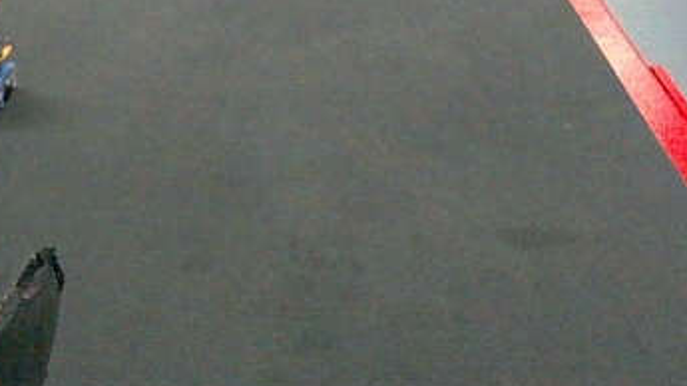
What left-right shift would put the TCP in line with the dark conveyor belt seen at [383, 245]? Report lengths in centimeters. No need to be exact.
3 cm right
the depth at the dark conveyor belt seen at [383, 245]? Report lengths in centimeters. No need to be exact.
42 cm
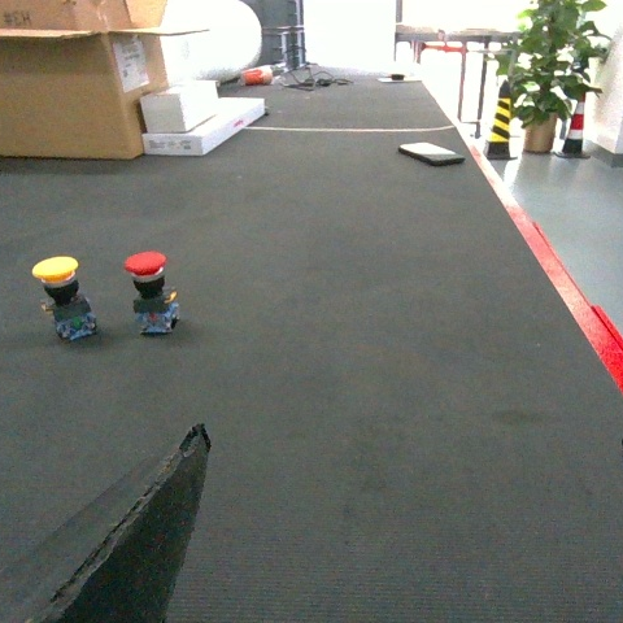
What left-right shift would put the TCP in line with the dark conveyor belt seen at [415, 418]? Report lengths in centimeters. No need to be exact.
3 cm right
the depth at the dark conveyor belt seen at [415, 418]? Report lengths in centimeters. No need to be exact.
42 cm
